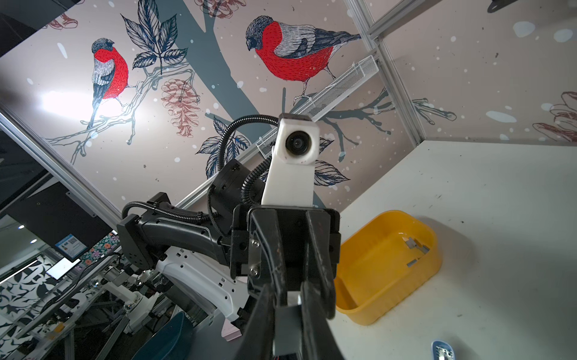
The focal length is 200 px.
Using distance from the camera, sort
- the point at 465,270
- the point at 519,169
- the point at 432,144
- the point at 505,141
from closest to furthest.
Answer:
the point at 465,270 → the point at 519,169 → the point at 505,141 → the point at 432,144

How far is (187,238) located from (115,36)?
0.629 m

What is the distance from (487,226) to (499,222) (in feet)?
0.070

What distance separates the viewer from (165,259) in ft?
1.294

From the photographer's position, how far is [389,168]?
0.838 metres

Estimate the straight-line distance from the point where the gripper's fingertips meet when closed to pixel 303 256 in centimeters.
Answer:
8.7

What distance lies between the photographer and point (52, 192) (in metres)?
0.642

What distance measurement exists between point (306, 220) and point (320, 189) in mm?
634

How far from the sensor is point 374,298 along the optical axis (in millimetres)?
366

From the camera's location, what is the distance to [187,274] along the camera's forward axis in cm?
40.5

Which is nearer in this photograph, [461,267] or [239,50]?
[461,267]

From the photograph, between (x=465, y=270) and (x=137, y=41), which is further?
(x=137, y=41)

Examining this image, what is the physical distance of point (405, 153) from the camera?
0.839m

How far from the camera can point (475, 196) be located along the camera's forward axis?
1.534ft

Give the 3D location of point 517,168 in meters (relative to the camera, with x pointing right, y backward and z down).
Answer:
(0.519, -0.456, -0.017)

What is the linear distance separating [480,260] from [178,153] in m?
0.802

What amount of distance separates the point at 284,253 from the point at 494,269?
40.3cm

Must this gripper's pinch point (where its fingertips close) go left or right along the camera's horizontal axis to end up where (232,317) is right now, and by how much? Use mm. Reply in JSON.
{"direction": "left", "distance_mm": 111}

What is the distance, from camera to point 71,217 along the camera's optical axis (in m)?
0.672

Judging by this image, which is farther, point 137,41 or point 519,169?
point 137,41

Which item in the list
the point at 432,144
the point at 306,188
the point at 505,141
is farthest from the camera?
the point at 432,144

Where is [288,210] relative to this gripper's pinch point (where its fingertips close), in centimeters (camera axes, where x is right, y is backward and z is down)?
(0.2, -8.1, -2.3)

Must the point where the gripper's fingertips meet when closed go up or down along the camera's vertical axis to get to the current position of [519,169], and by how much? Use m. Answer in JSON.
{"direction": "up", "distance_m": 0.066}

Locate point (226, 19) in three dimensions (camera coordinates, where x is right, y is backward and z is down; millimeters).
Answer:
(-190, -630, -457)

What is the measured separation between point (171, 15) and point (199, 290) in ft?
2.329

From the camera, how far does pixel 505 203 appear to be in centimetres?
41.5

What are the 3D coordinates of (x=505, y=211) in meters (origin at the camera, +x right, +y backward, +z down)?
(0.435, -0.403, 0.066)
